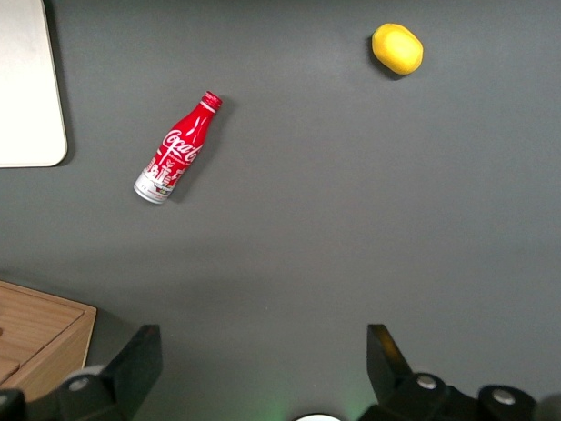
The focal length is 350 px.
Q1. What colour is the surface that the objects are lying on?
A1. Grey

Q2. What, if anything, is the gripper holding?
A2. The gripper is not holding anything.

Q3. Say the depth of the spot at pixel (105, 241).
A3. Approximately 0.601 m.

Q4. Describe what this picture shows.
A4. A robot's black gripper fingers are seen above a grey surface with a red and white Coca-Cola bottle, a yellow lemon, part of a wooden box-like object and the corner of a pale flat object.

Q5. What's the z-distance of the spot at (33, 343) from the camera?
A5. 0.508 m, roughly.

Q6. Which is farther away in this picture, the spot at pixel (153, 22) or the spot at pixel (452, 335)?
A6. Farther: the spot at pixel (452, 335)

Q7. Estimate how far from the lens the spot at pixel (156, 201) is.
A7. Looks like 0.560 m.

